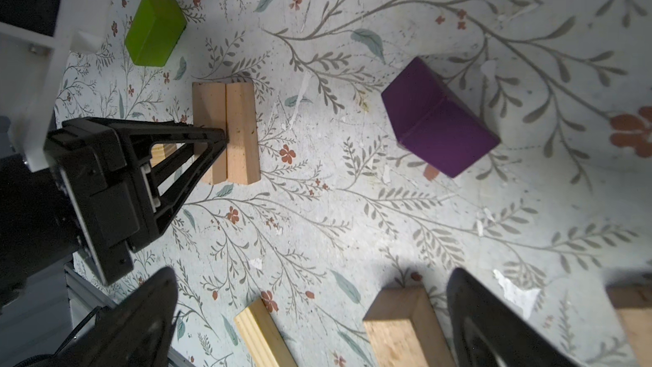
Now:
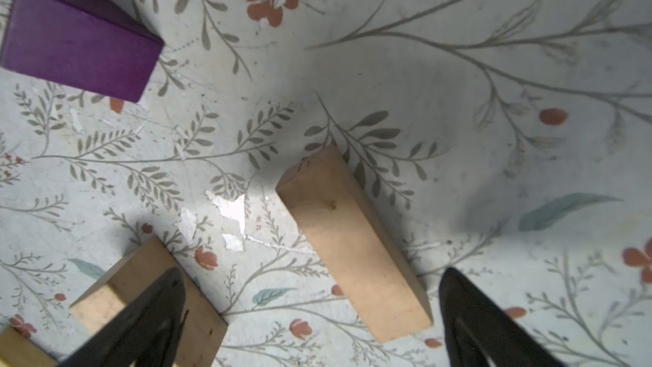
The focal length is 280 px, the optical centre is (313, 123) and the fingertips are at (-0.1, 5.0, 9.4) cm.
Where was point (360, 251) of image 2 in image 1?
out of view
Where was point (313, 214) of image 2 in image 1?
out of view
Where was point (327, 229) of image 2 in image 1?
out of view
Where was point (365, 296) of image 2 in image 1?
out of view
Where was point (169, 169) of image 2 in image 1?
[462, 238]
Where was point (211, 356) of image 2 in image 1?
out of view
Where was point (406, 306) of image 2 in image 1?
out of view
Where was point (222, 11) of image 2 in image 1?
[578, 130]
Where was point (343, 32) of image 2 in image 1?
out of view
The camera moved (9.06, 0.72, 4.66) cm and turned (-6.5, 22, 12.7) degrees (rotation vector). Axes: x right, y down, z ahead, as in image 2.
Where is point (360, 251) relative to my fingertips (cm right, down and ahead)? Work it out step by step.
In image 1: out of view, so can't triangulate
Estimated depth ≈ 10.4 cm
Right of the camera ≈ 1.7 cm
Down from the camera ≈ 4.5 cm
Offset = (right, down, depth) - fingertips = (1.7, 4.5, 10.4) - (-0.1, 5.0, 9.4) = (1.8, -0.5, 1.0) cm
Between the fingers? maybe
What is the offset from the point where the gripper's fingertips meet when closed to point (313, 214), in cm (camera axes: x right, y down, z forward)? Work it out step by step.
In image 1: out of view, so can't triangulate
Estimated depth ≈ 10.3 cm
Right of the camera = (x - centre x) · depth / focal length = (313 - 313) · 10.3 / 280 = 0.0 cm
Down from the camera = (y - centre y) · depth / focal length = (214 - 123) · 10.3 / 280 = 3.3 cm
Offset = (right, down, depth) - fingertips = (0.0, 3.3, 10.3) - (-0.1, 5.0, 9.4) = (0.1, -1.7, 0.9) cm
Between the fingers? no
